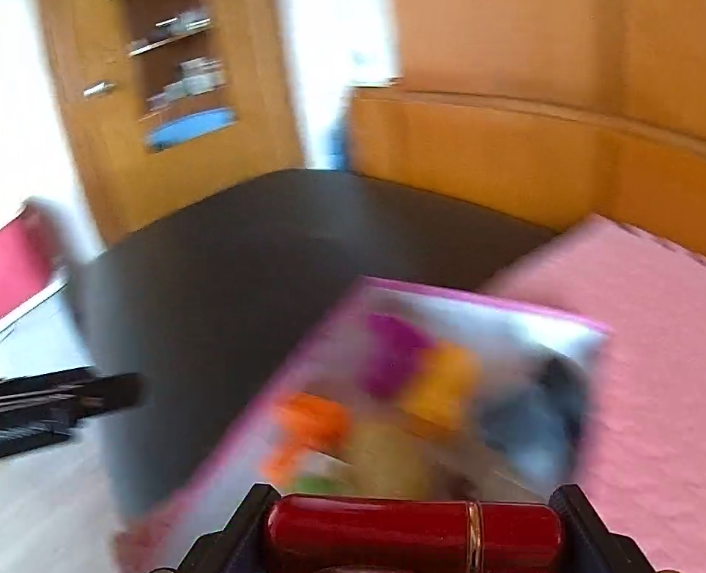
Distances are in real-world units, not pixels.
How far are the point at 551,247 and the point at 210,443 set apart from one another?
1.393 ft

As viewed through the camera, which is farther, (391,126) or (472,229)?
(391,126)

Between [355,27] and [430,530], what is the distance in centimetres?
168.9

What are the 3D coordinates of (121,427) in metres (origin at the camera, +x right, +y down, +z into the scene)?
(-0.222, 0.120, 0.369)

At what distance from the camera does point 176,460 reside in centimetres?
31.2

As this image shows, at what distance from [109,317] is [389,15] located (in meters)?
0.627

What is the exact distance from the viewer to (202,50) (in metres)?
1.689

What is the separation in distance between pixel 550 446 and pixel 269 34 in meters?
2.024

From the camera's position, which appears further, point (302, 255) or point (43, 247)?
point (43, 247)

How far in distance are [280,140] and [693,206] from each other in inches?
72.77

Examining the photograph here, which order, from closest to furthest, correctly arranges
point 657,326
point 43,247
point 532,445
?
point 532,445 < point 657,326 < point 43,247

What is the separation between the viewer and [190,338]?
1.538ft

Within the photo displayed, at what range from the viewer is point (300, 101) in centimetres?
195.7

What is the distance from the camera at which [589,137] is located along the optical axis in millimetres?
464

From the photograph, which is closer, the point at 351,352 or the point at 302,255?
the point at 351,352

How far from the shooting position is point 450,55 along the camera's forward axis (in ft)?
1.937

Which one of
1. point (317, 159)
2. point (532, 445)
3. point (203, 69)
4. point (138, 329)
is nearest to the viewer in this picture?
point (532, 445)

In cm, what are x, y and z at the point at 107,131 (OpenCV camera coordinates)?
(-98.8, -65.5, 154.3)

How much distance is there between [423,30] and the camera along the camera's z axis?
0.606 m

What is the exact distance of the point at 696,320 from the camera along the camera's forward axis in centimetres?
30.4

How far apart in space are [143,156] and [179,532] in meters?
1.795

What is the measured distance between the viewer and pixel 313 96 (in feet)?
6.204

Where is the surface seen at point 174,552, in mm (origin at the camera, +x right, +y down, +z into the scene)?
(-104, 138, 202)
